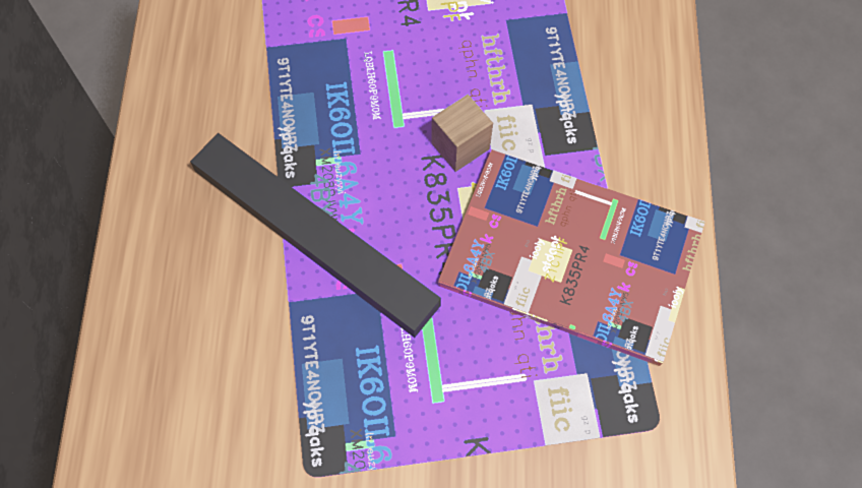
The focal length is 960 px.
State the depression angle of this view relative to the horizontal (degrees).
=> 68°
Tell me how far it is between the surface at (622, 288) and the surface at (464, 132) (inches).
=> 7.0in
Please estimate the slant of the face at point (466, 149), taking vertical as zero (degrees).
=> 0°
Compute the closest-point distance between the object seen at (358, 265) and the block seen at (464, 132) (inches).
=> 4.0in
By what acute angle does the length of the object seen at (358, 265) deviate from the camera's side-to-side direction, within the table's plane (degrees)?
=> 38°
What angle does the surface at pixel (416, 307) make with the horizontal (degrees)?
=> 0°
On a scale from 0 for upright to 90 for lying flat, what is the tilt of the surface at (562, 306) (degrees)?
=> 90°
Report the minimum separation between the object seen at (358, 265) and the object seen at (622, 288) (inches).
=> 0.5in
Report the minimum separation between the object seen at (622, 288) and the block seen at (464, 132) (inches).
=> 0.2in
